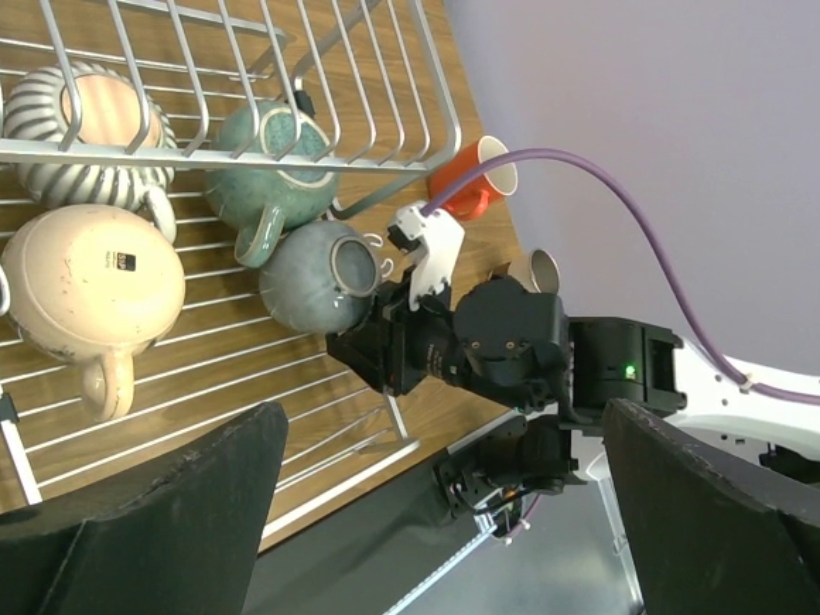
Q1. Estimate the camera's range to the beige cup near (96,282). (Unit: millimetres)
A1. 321 mm.

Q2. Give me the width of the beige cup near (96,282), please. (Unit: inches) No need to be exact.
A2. 4 in.

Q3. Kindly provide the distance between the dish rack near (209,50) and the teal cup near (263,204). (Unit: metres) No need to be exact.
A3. 0.24 m.

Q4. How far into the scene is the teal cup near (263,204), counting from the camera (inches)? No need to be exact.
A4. 18 in.

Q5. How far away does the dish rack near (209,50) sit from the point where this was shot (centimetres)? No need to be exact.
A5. 56 cm.

